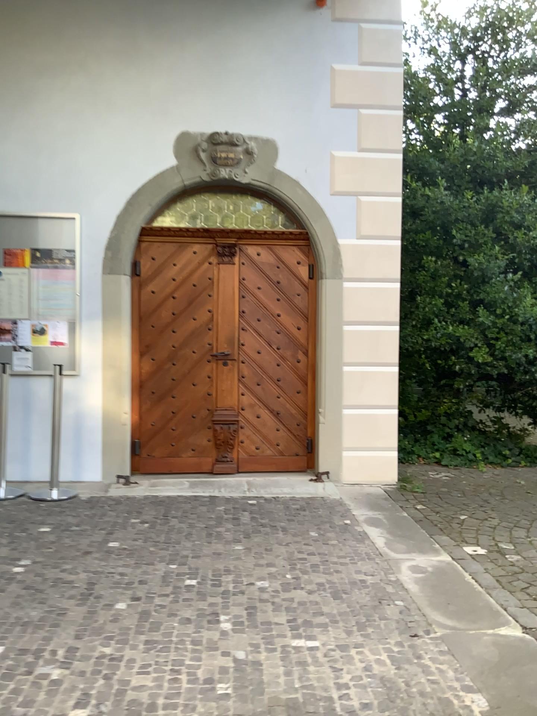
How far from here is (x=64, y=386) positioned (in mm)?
4660

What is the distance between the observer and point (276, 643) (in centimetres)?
245

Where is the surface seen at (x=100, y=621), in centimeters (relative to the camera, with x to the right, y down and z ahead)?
(-72, 118, 259)

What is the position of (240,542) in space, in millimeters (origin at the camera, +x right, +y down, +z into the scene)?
(-163, 1167, 3609)

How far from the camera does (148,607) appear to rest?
273 centimetres

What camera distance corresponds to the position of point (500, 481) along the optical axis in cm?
481

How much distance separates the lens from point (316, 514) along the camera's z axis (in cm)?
422

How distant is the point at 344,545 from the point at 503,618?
1.07 meters

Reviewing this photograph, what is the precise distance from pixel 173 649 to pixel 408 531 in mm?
2019

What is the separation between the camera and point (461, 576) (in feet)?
10.6

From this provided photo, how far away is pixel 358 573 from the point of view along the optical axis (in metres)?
3.22

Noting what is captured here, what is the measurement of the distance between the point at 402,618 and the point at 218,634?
862mm

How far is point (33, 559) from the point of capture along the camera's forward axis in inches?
127

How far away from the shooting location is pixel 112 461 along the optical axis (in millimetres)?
4887

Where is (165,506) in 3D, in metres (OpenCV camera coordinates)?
(-0.74, 1.13, 4.30)

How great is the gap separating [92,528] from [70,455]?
3.52ft
